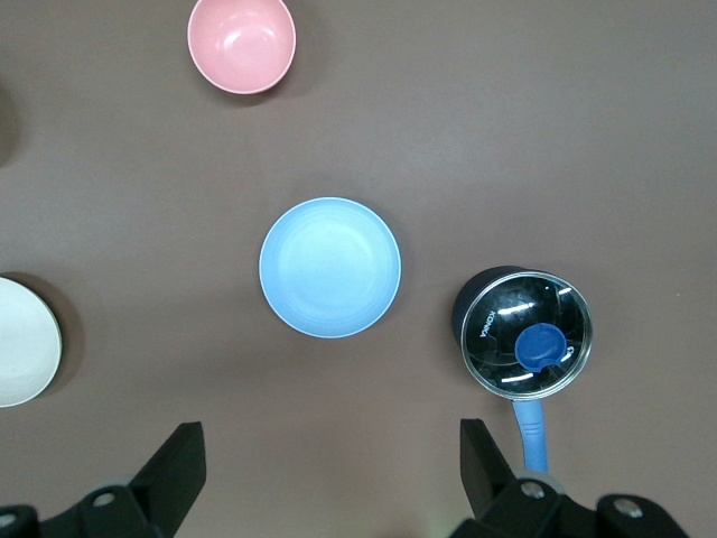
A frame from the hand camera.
Looking through the camera, the blue plate seen at (x=329, y=267) is about 62 cm away.
